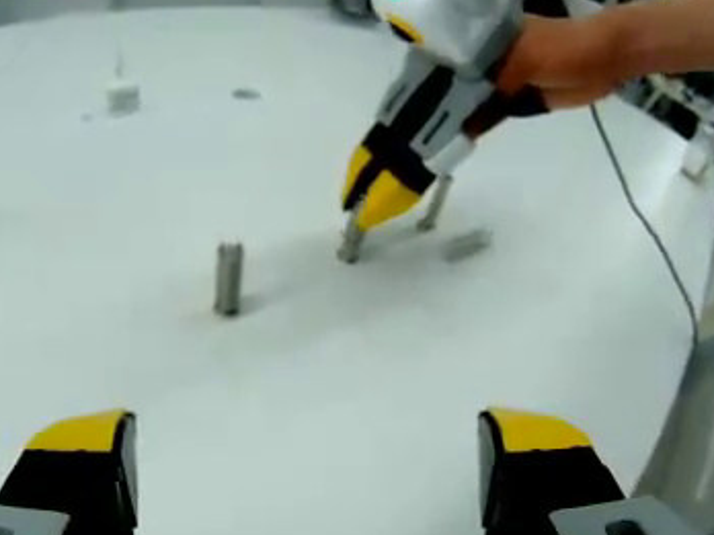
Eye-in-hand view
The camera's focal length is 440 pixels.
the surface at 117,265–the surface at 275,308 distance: 11.6 cm
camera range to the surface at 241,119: 47.0 cm
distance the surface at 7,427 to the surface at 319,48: 80.8 cm
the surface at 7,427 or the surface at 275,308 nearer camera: The surface at 7,427
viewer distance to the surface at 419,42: 22.7 cm
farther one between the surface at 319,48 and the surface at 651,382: The surface at 319,48
